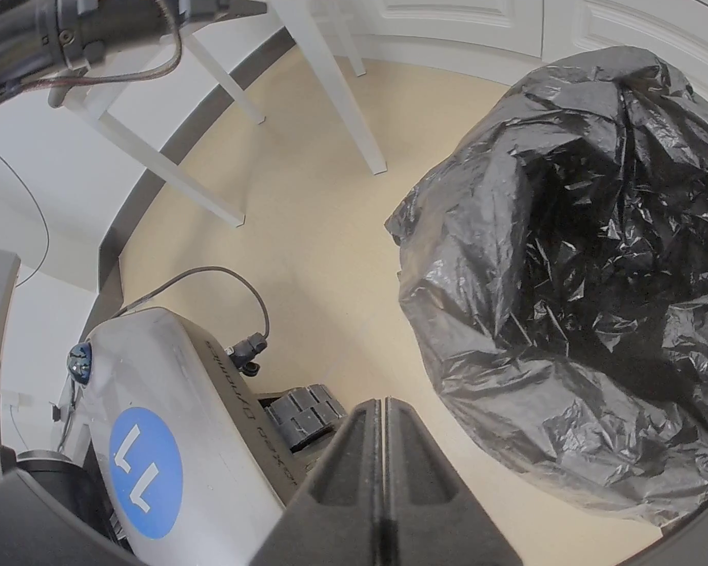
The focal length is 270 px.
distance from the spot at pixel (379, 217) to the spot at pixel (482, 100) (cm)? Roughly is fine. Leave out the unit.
31
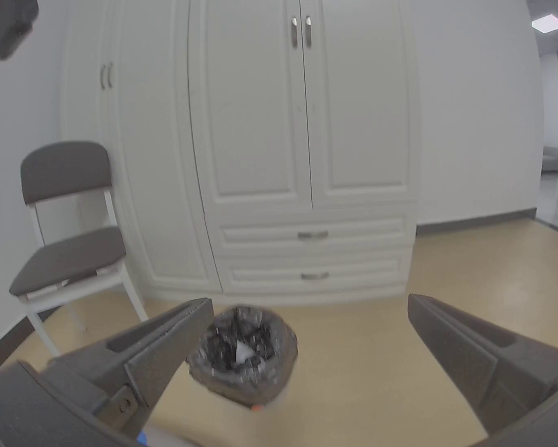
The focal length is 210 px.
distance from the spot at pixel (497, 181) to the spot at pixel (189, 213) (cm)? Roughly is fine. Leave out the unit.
194
